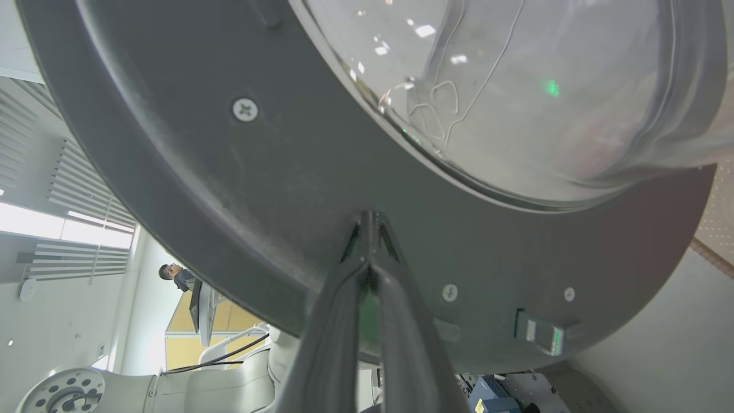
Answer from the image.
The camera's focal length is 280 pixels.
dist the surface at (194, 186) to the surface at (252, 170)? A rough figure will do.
approx. 2 cm
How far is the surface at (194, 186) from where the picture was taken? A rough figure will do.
approx. 9 cm
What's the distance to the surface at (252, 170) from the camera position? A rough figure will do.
approx. 9 cm
